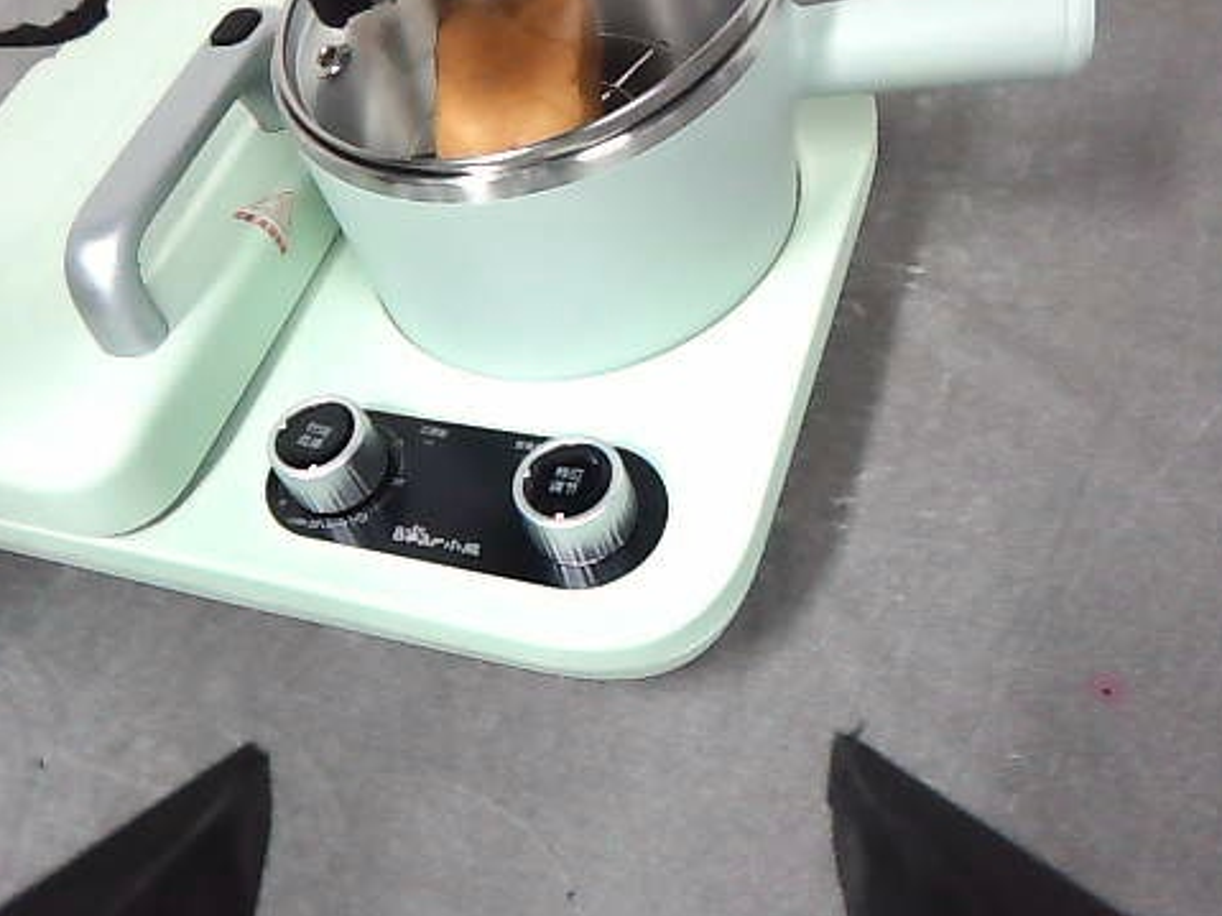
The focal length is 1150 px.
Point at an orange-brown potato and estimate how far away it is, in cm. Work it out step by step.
Location: (519, 49)
Edge pixels: (437, 63), (600, 63)
Apparent span = 600 − 437 = 163 px
Physical span ≈ 5.1 cm
Depth = focal length × physical span / apparent span = 1150 × 5.1 / 163 = 36.0 cm
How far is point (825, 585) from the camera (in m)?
0.371
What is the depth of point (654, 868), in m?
0.333
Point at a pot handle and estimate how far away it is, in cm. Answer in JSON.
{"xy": [1008, 24], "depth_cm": 32.8}
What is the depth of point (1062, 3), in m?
0.323
